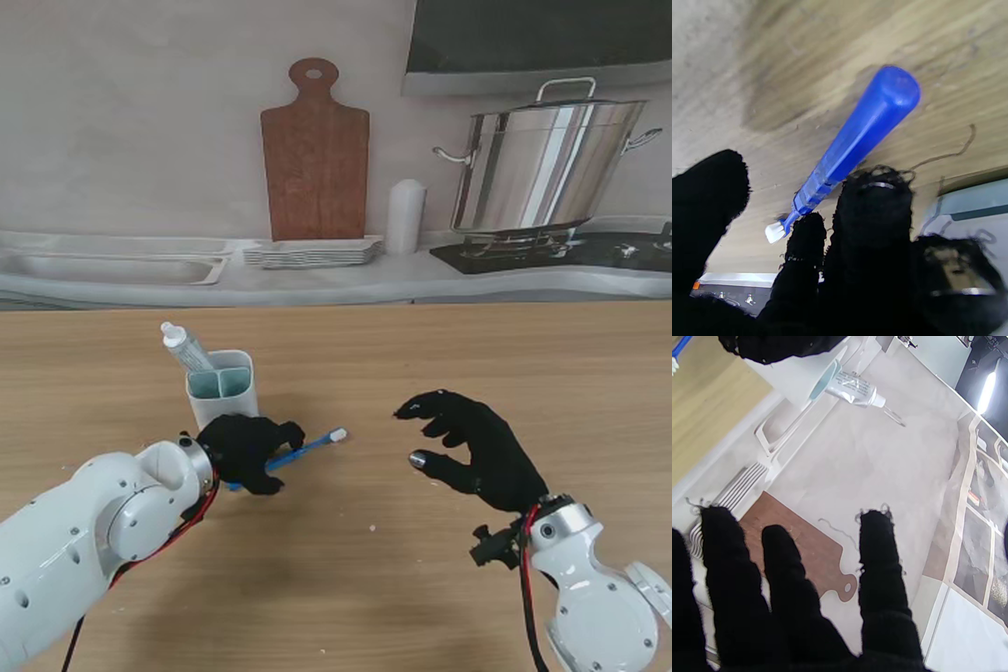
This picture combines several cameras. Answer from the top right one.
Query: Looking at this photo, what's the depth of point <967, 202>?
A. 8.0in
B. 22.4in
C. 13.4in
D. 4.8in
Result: D
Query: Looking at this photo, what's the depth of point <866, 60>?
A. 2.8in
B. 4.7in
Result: A
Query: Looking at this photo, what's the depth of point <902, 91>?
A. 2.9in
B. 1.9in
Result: A
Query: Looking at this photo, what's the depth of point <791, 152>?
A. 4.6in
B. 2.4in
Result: A
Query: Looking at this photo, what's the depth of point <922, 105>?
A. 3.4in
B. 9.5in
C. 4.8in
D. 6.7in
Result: A
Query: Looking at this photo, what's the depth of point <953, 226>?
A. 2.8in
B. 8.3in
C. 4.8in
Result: C
